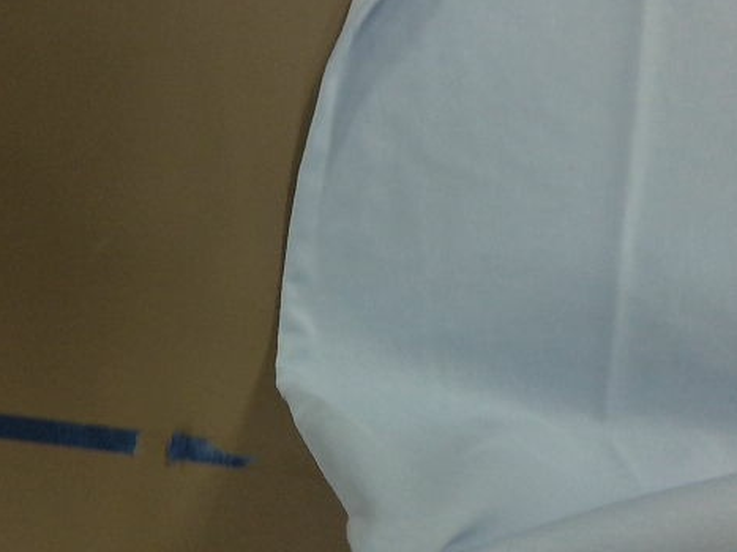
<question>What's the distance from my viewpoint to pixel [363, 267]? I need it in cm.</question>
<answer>30</answer>
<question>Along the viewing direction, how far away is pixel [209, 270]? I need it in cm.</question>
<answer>30</answer>
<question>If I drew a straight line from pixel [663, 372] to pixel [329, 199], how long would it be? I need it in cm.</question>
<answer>16</answer>
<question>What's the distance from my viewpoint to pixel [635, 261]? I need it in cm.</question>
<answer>31</answer>
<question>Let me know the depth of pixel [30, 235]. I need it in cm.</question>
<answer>29</answer>
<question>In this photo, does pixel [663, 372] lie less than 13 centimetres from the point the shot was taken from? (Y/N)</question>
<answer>N</answer>
